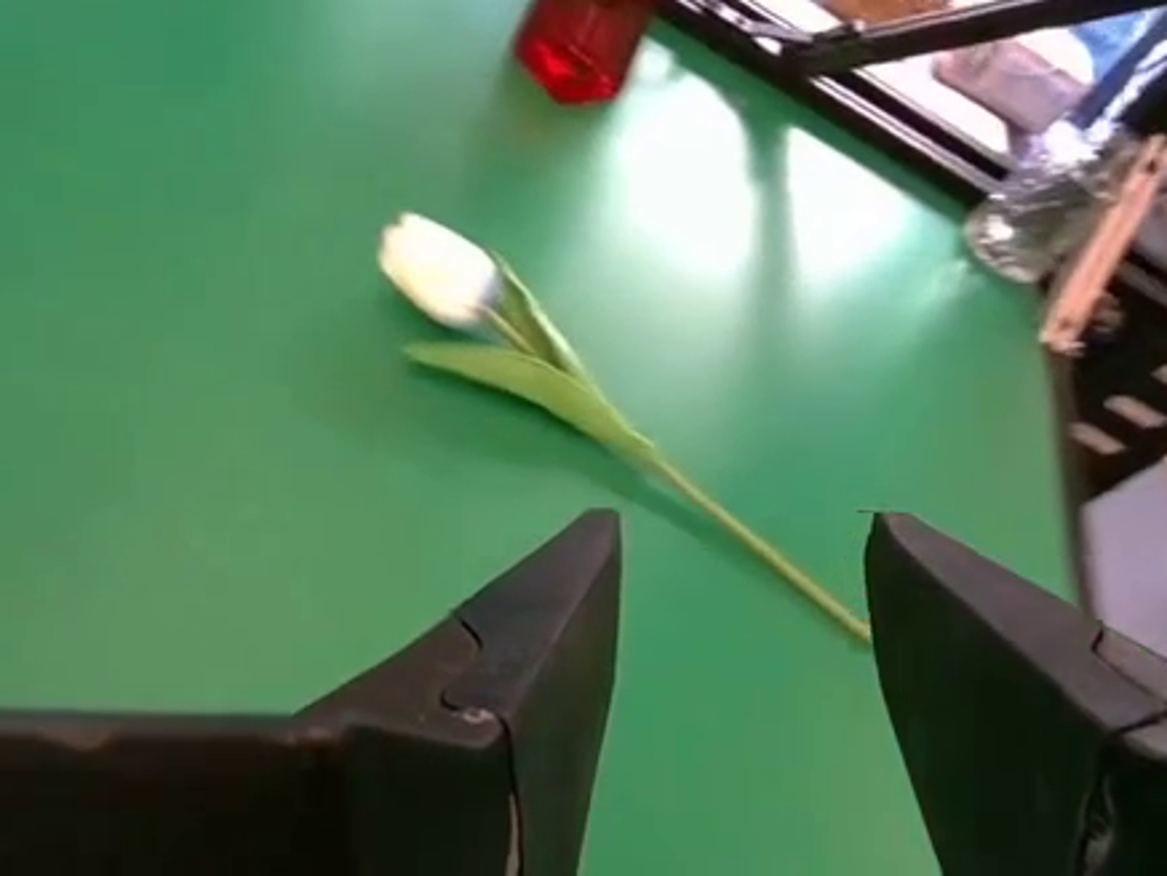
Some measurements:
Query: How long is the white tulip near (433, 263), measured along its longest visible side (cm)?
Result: 5.2 centimeters
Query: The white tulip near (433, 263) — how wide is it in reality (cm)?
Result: 3.2 centimeters
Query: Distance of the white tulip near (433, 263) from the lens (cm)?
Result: 33.0 centimeters
